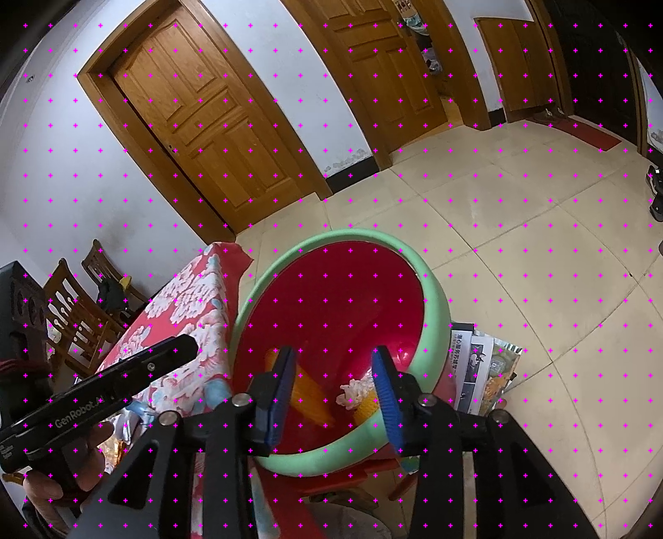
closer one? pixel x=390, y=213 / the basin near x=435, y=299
the basin near x=435, y=299
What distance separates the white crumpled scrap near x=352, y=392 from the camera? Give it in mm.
approx. 381 mm
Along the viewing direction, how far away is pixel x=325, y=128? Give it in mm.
approx. 1317 mm
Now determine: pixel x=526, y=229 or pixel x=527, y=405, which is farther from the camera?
pixel x=526, y=229
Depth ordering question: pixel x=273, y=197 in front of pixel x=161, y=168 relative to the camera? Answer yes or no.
no
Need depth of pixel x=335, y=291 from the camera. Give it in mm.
approx. 332 mm
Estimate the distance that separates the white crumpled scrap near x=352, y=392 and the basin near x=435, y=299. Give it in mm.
approx. 270 mm
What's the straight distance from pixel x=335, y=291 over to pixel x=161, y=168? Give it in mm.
approx. 1782 mm
